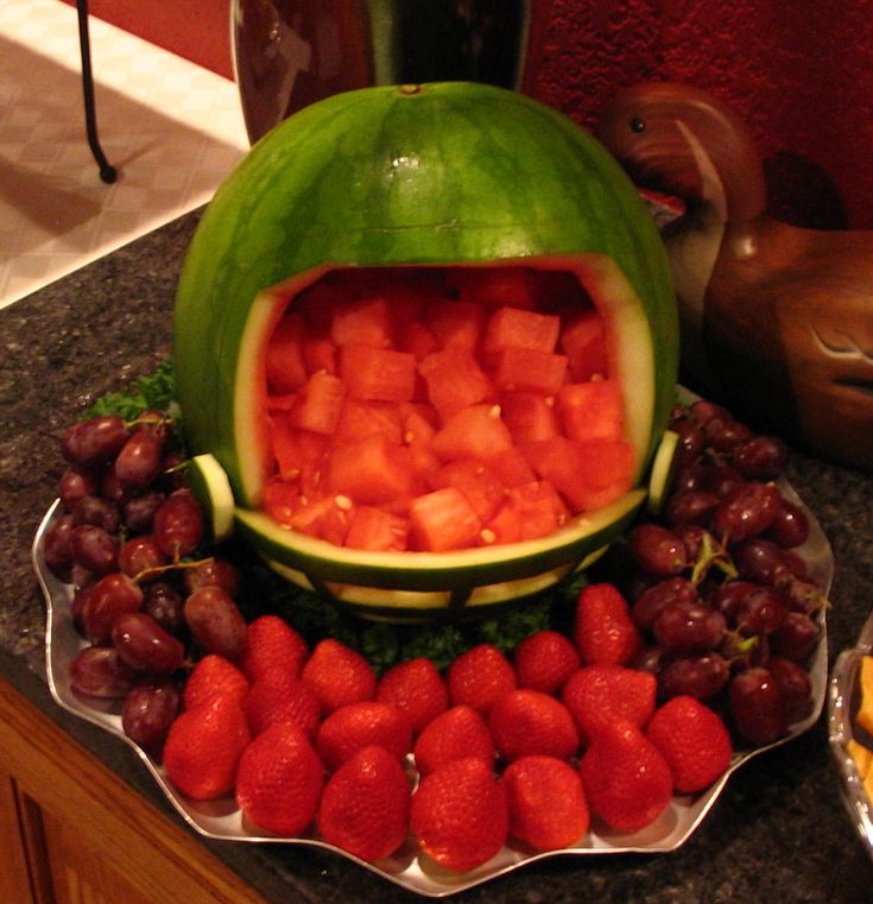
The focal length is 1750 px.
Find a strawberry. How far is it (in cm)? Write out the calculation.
Position in the image: (279, 779)
Endpoints: (278, 834), (282, 722)
Apparent size = sqrt((282 - 278)^2 + (834 - 722)^2) = 112 px
Physical size ≈ 4.7 cm
Distance from the camera = focal length * physical size / apparent size = 1750 * 4.7 / 112 = 73.4 cm
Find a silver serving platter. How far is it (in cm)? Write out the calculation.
Position in the image: (406, 859)
Endpoints: (56, 699), (798, 734)
Apparent size = sqrt((798 - 56)^2 + (734 - 699)^2) = 743 px
Physical size ≈ 31.8 cm
Distance from the camera = focal length * physical size / apparent size = 1750 * 31.8 / 743 = 74.9 cm
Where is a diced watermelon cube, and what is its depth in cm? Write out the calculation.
Position in the image: (583, 469)
Endpoints: (522, 450), (632, 481)
Apparent size = sqrt((632 - 522)^2 + (481 - 450)^2) = 114 px
Physical size ≈ 5.3 cm
Distance from the camera = focal length * physical size / apparent size = 1750 * 5.3 / 114 = 81.4 cm
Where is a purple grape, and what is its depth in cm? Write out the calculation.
Position in the image: (758, 706)
Endpoints: (747, 669), (769, 743)
Apparent size = sqrt((769 - 747)^2 + (743 - 669)^2) = 77 px
Physical size ≈ 3.3 cm
Distance from the camera = focal length * physical size / apparent size = 1750 * 3.3 / 77 = 75.0 cm
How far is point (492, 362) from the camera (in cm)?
80.9
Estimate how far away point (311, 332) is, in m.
0.815
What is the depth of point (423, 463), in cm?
79.5
